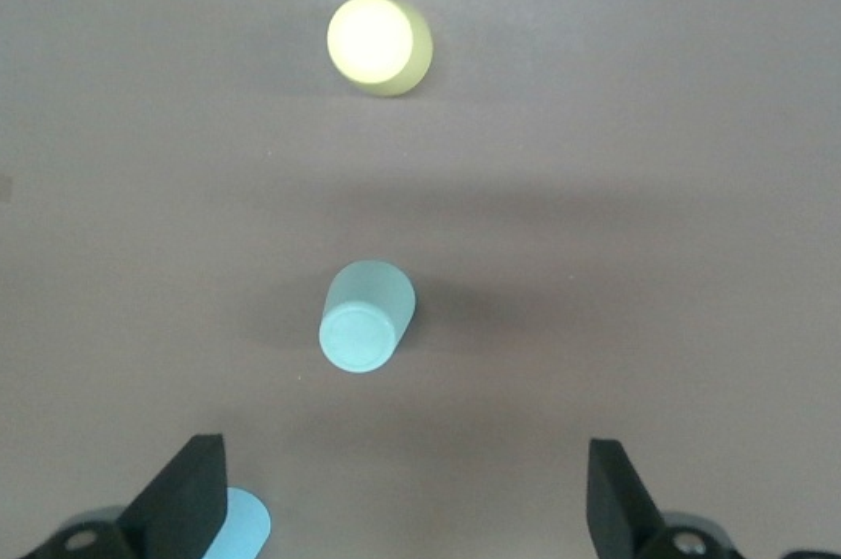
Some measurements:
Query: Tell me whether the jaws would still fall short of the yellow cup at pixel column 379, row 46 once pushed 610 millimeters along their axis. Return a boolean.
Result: False
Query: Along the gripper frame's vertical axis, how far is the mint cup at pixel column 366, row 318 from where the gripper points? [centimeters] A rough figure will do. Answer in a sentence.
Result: For the arm to point straight at the mint cup at pixel column 366, row 318, its up/down shift in the gripper's frame is 4 centimeters down.
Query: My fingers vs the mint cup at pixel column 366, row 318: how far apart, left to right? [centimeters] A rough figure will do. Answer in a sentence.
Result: Seen from the wrist camera, the mint cup at pixel column 366, row 318 is offset from the fingertips by 5 centimeters to the left.
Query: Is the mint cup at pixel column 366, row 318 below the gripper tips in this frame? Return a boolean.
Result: False.
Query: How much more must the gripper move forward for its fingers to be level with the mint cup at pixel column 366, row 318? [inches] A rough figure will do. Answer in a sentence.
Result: The along-axis distance from the fingertips to the mint cup at pixel column 366, row 318 works out to 11 inches.
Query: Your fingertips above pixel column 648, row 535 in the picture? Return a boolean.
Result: True.
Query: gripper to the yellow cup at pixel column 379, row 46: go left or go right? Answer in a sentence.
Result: Relative to the end effector, the yellow cup at pixel column 379, row 46 falls on the left.
